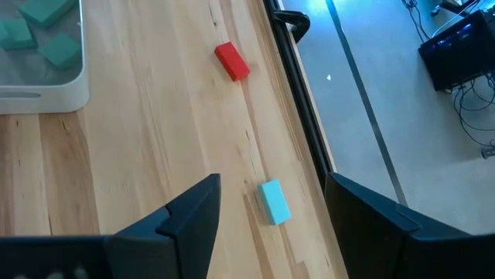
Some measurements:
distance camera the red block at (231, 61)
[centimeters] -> 40.3 centimeters
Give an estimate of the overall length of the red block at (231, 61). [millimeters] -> 67 millimeters
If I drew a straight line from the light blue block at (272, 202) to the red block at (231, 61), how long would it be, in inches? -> 9.0 inches
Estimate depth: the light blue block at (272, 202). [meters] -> 0.362 meters
